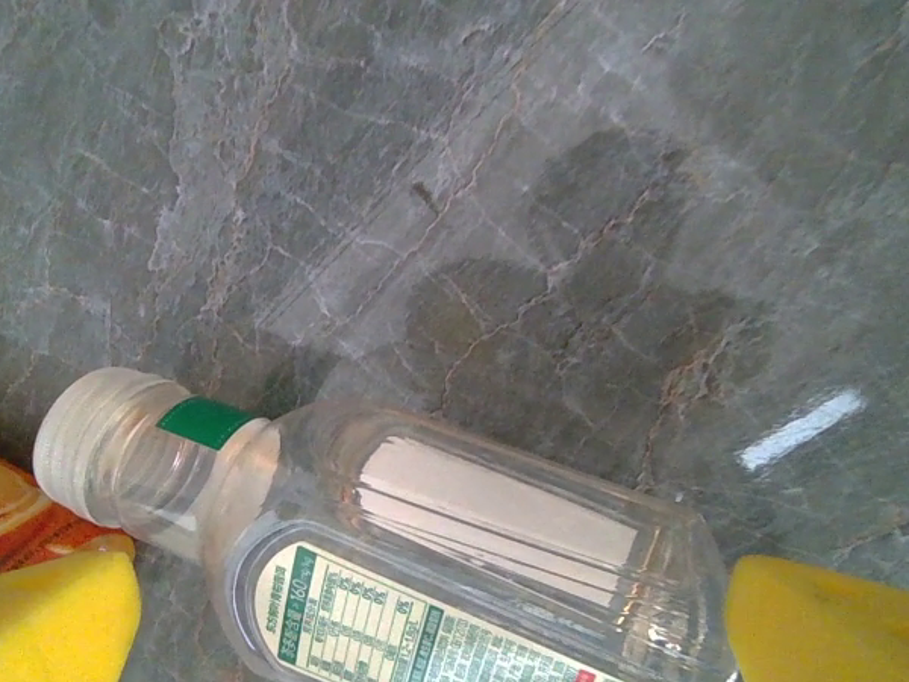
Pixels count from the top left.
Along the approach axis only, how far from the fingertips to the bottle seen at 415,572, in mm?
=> 16
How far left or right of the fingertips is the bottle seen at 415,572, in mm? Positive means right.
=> -3
